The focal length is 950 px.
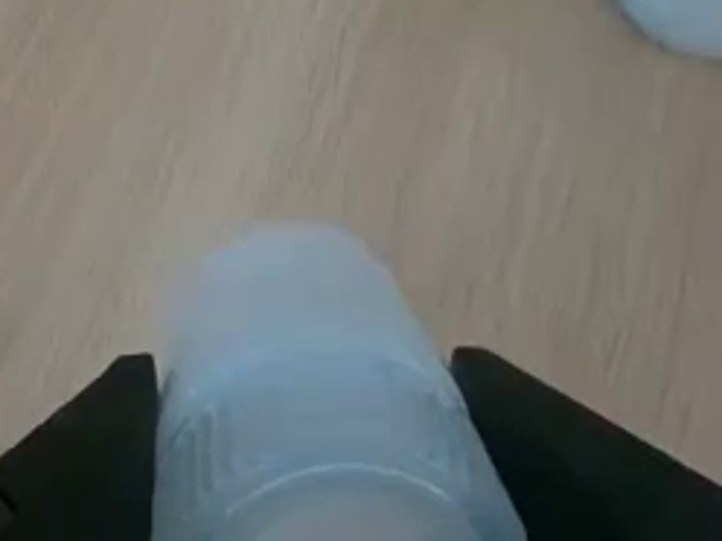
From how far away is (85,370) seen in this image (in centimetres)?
13.4

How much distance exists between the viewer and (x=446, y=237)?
5.45 inches

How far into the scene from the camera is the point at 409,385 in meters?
0.091

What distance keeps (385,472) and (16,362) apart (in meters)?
0.076

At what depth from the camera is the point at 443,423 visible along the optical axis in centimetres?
8.9

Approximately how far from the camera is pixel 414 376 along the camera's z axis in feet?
0.304

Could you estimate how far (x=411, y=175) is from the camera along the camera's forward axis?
139 millimetres

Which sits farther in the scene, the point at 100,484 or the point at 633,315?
the point at 633,315

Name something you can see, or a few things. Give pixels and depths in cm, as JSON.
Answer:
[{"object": "translucent bottle", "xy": [324, 519], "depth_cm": 7.9}]

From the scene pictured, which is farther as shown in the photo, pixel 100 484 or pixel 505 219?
pixel 505 219

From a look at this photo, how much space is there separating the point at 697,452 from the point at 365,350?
6.4 cm

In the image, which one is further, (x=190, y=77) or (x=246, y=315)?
(x=190, y=77)

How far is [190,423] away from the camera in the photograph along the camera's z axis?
0.088 meters

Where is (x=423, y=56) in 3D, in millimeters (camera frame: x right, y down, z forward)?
(9, -31, 141)

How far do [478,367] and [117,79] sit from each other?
0.232 feet

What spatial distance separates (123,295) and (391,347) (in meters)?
0.054

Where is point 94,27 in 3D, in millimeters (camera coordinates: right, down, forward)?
(-41, -37, 139)

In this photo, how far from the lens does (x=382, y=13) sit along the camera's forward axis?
141 mm
